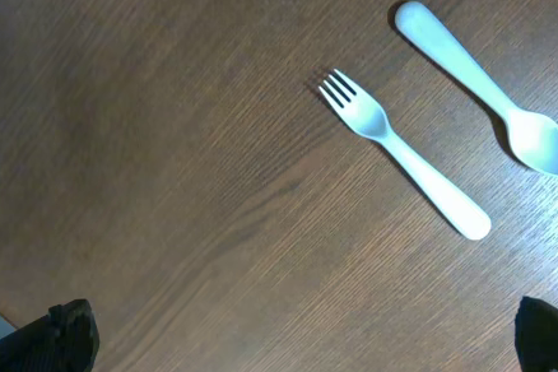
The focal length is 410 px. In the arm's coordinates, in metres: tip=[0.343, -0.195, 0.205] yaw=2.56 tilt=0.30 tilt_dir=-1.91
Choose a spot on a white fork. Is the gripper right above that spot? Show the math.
White fork: at (354, 105)
Spot straight below the gripper: (318, 179)
Gap right in the picture: about 0.025 m
Gap up in the picture: about 0.055 m
Picture right, in the arm's axes = (cos(yaw), sin(yaw)) = (cos(2.56), sin(2.56)) = (-0.836, 0.549)
Picture up, in the arm's axes = (-sin(yaw), cos(yaw)) = (-0.549, -0.836)
Move = gap right * picture right + gap up * picture up = 0.025 * (-0.836, 0.549) + 0.055 * (-0.549, -0.836) = (-0.051, -0.032) m
New position = tip + move = (0.343, -0.195) + (-0.051, -0.032) = (0.292, -0.227) m
Length of the move = sqrt((-0.051)^2 + (-0.032)^2) = 0.060 m
Lined up (within 0.02 m)? 0.060 >= 0.02, so no
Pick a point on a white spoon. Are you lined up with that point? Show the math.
White spoon: at (542, 145)
Spot straight below the gripper: (318, 179)
Gap right in the picture: about 0.154 m
Gap up in the picture: about 0.028 m
Picture right, in the arm's axes = (cos(yaw), sin(yaw)) = (cos(2.56), sin(2.56)) = (-0.836, 0.549)
Picture up, in the arm's axes = (-sin(yaw), cos(yaw)) = (-0.549, -0.836)
Move = gap right * picture right + gap up * picture up = 0.154 * (-0.836, 0.549) + 0.028 * (-0.549, -0.836) = (-0.144, 0.061) m
New position = tip + move = (0.343, -0.195) + (-0.144, 0.061) = (0.199, -0.134) m
Length of the move = sqrt((-0.144)^2 + 0.061^2) = 0.156 m
Lined up (within 0.02 m)? 0.156 >= 0.02, so no
